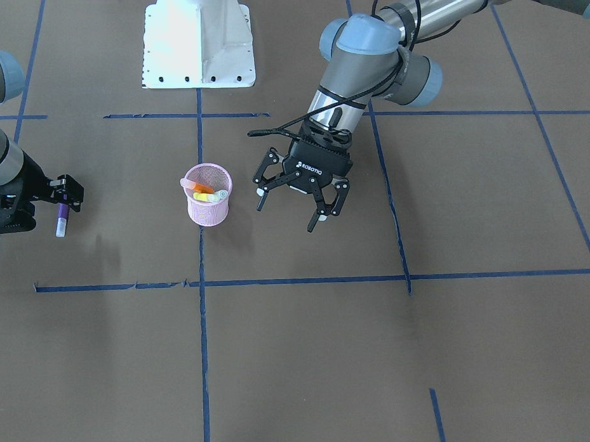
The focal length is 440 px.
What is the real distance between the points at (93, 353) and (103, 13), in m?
0.85
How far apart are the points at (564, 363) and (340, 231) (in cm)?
46.7
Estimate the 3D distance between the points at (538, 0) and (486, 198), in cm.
37.7
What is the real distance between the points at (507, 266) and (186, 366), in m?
0.66
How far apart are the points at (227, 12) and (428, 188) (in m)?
0.59
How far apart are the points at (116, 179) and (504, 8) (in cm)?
113.5
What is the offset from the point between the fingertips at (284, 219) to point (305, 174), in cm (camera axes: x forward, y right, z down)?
-5.3, 2.7, -6.9
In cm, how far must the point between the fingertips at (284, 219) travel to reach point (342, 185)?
11.4
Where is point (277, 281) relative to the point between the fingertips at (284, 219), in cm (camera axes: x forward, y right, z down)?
10.1, 0.0, 11.8
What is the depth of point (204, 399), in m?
0.75
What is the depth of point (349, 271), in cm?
85.4
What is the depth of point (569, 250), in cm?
89.5
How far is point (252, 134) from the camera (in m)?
0.97
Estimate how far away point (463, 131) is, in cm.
101.3
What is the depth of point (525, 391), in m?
0.78
